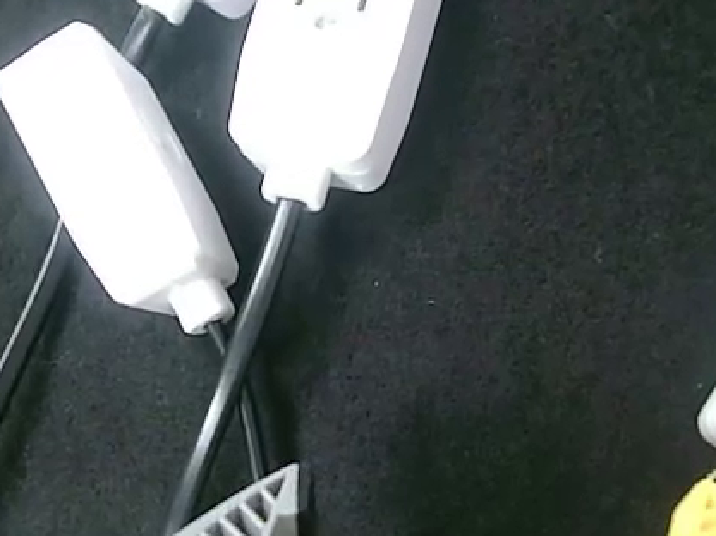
Give your best guess for how wide the white two-prong plug seen at [119, 177] is. (in mm) Format: JSON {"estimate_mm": 28}
Work out how long the white two-prong plug seen at [119, 177] is. (in mm) Format: JSON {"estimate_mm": 59}
How far away from the viewer does the white two-prong plug seen at [119, 177] sit (mm)? Format: JSON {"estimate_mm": 139}
